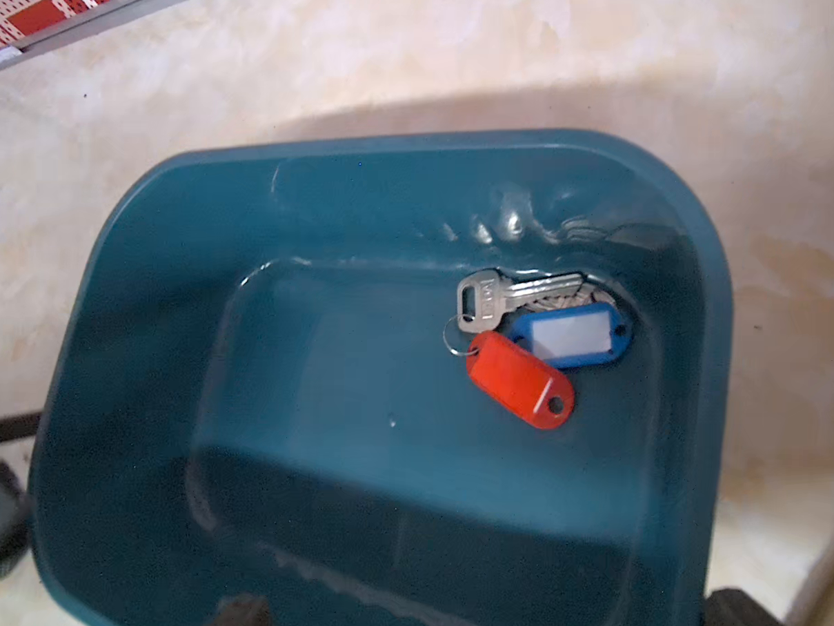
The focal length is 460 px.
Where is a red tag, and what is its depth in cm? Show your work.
Position in the image: (521, 381)
Endpoints: (469, 350), (570, 414)
Size in the image = sqrt((570 - 469)**2 + (414 - 350)**2) = 120 px
Physical size ~ 4.6 cm
Distance = focal length * physical size / size in the image = 460 * 4.6 / 120 = 17.6 cm
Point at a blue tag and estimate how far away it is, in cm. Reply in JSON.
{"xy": [572, 335], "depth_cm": 17.3}
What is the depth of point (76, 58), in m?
0.371
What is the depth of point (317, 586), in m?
0.198
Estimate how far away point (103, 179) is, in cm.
32.6
